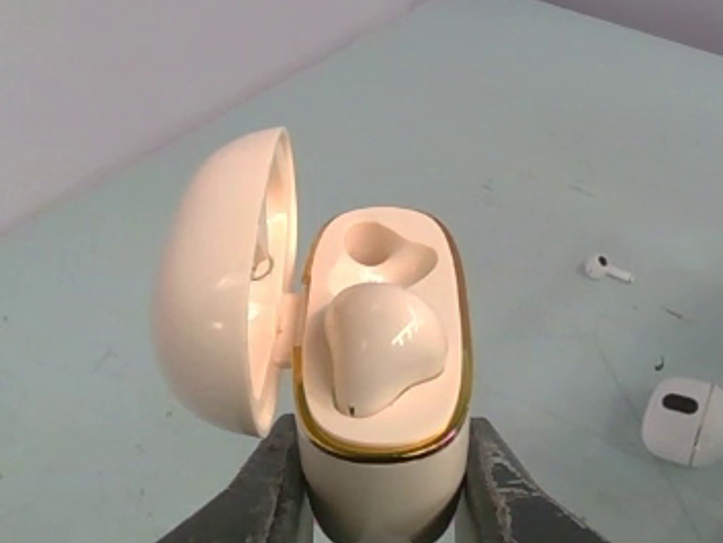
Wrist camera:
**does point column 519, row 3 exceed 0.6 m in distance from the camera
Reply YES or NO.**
YES

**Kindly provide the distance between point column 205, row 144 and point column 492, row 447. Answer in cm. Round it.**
67 cm

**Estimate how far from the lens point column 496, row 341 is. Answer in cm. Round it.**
55 cm

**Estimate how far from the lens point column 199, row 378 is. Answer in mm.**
102 mm

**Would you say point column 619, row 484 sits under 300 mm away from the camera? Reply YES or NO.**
NO

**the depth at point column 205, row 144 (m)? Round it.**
0.76 m

